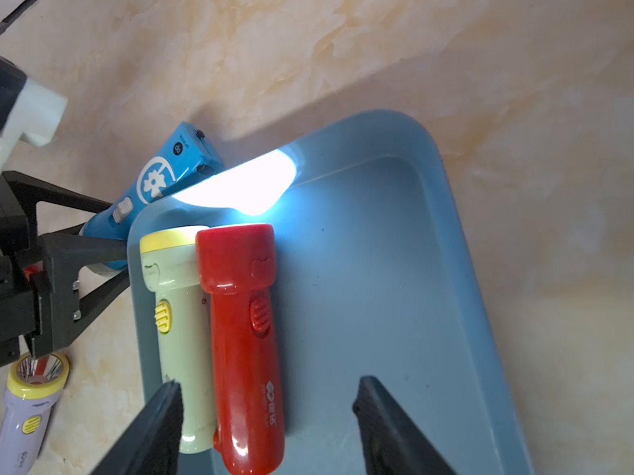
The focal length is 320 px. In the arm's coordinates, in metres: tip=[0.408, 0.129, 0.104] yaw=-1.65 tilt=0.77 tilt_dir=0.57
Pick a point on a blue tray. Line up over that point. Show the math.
Blue tray: at (377, 298)
Spot straight below the gripper: (357, 337)
Gap right in the image ≈ 0.011 m
Gap up in the image ≈ 0.020 m
Image right, in the arm's axes = (cos(yaw), sin(yaw)) = (cos(-1.65), sin(-1.65)) = (-0.079, -0.997)
Image up, in the arm's axes = (-sin(yaw), cos(yaw)) = (0.997, -0.079)
Move = gap right × image right + gap up × image up = 0.011 × (-0.079, -0.997) + 0.020 × (0.997, -0.079) = (0.019, -0.013) m
Goal = tip + move = (0.408, 0.129) + (0.019, -0.013) = (0.427, 0.116) m
Length of the move = √(0.019² + (-0.013)²) = 0.023 m
Lined up before the move (within 0.02 m)? 0.023 ≥ 0.02, so no
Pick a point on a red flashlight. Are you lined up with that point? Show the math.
Red flashlight: at (235, 251)
Spot straight below the gripper: (357, 337)
Gap right in the image ≈ -0.052 m
Gap up in the image ≈ 0.043 m
Image right, in the arm's axes = (cos(yaw), sin(yaw)) = (cos(-1.65), sin(-1.65)) = (-0.079, -0.997)
Image up, in the arm's axes = (-sin(yaw), cos(yaw)) = (0.997, -0.079)
Move = gap right × image right + gap up × image up = -0.052 × (-0.079, -0.997) + 0.043 × (0.997, -0.079) = (0.047, 0.048) m
Goal = tip + move = (0.408, 0.129) + (0.047, 0.048) = (0.455, 0.177) m
Length of the move = √(0.047² + 0.048²) = 0.067 m
Lined up (within 0.02 m)? 0.067 ≥ 0.02, so no
